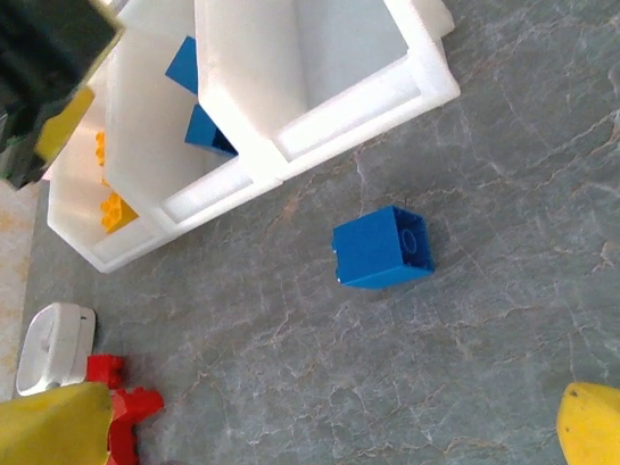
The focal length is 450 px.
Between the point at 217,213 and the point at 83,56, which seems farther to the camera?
the point at 217,213

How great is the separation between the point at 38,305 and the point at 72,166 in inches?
11.52

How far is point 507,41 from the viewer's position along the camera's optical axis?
0.22m

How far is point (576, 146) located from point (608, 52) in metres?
0.04

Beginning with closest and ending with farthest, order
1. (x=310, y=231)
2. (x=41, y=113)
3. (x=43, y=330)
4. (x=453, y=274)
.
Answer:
1. (x=41, y=113)
2. (x=453, y=274)
3. (x=310, y=231)
4. (x=43, y=330)

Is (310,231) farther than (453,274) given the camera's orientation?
Yes

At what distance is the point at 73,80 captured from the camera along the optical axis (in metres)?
0.20

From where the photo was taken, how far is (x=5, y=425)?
0.07m

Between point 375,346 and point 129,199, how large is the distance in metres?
0.21

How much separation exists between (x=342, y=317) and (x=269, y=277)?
0.236ft

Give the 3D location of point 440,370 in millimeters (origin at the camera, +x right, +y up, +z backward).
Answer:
(65, -69, -218)

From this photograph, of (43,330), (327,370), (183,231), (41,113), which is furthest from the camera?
(43,330)

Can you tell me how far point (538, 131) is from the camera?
204mm

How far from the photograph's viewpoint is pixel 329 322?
0.27 metres

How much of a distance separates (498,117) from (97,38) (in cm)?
19.5

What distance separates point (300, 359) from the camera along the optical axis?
0.28m

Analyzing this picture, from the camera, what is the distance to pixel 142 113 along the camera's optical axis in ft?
1.16

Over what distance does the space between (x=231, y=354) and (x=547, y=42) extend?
0.909 feet

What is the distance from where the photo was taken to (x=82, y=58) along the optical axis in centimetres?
19.9

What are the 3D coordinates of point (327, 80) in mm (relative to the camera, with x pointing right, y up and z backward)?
(12, 103, -301)

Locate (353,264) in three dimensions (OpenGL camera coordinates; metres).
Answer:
(0.022, -0.016, -0.226)

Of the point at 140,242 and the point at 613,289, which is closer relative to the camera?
the point at 613,289

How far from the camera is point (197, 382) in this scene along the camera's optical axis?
1.150ft
